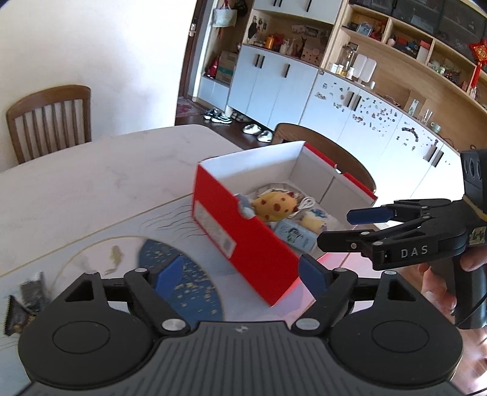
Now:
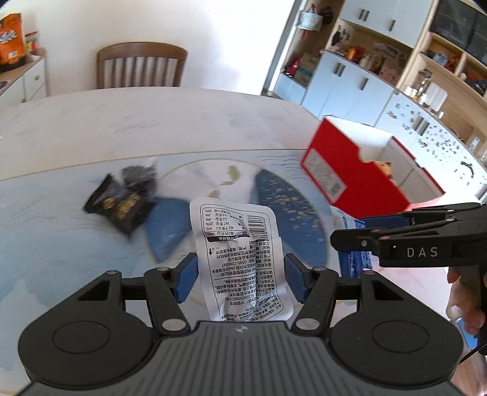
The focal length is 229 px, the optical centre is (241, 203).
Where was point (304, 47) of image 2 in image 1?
[222, 45]
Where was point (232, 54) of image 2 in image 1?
[138, 77]
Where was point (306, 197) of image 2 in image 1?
[197, 261]
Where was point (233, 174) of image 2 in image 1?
[116, 257]
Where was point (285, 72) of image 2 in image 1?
[206, 75]
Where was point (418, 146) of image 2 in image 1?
[354, 121]
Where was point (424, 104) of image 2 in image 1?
[353, 78]
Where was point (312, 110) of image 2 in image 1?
[238, 107]
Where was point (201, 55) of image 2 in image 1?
[106, 87]
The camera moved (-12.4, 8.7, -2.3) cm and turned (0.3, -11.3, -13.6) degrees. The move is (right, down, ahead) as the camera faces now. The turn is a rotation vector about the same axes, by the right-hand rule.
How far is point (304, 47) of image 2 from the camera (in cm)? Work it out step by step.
Same point in image 1: (222, 45)
Lens distortion: too large to triangulate
Depth by eye: about 242.0 cm
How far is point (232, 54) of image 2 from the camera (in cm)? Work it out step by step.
Same point in image 1: (138, 77)
Lens distortion: too large to triangulate
Depth by eye: about 109.1 cm
